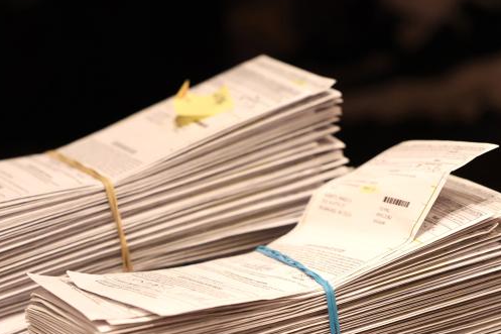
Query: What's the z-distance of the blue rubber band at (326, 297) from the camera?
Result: 1046 mm.
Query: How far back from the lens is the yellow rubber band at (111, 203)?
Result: 1145 mm.
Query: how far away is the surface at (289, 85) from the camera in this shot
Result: 1187 mm.
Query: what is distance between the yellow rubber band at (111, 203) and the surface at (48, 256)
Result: 49 mm.
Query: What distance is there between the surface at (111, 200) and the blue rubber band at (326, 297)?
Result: 167 mm.
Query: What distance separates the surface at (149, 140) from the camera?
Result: 1182 mm.
